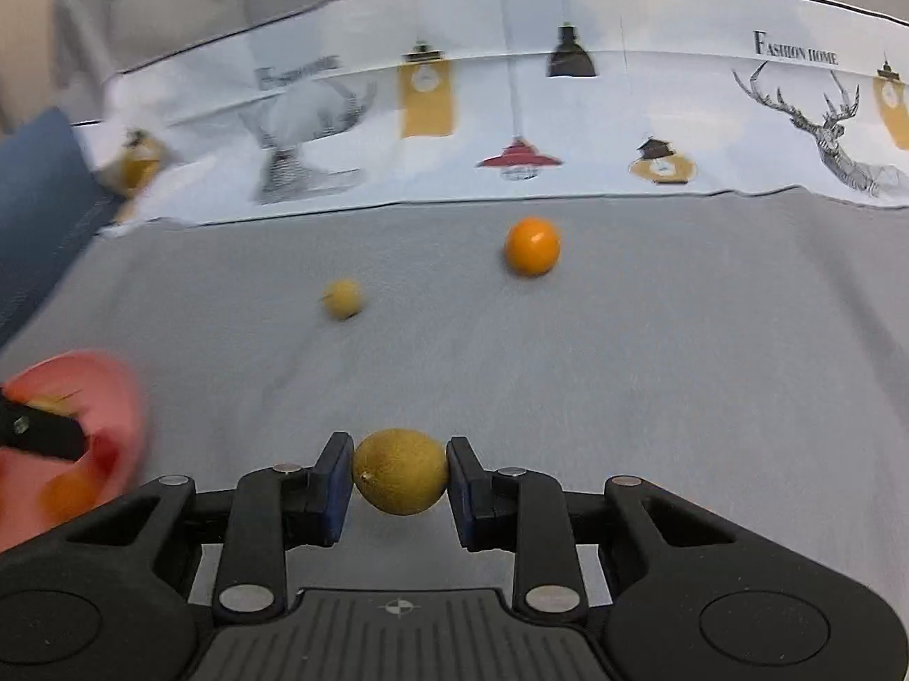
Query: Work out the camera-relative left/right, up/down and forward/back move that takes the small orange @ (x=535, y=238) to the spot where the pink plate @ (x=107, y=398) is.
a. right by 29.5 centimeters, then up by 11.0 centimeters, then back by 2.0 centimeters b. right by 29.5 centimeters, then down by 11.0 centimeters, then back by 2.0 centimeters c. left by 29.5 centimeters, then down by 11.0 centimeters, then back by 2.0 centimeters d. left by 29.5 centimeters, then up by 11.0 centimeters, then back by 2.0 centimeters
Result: c. left by 29.5 centimeters, then down by 11.0 centimeters, then back by 2.0 centimeters
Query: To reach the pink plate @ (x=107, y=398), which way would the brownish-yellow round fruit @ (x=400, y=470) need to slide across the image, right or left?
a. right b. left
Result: b. left
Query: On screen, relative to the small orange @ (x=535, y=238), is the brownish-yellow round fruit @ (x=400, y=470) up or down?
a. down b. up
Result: a. down
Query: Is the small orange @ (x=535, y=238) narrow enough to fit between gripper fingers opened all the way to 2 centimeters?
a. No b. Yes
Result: a. No
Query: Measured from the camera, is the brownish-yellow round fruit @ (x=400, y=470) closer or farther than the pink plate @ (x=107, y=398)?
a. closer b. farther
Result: a. closer
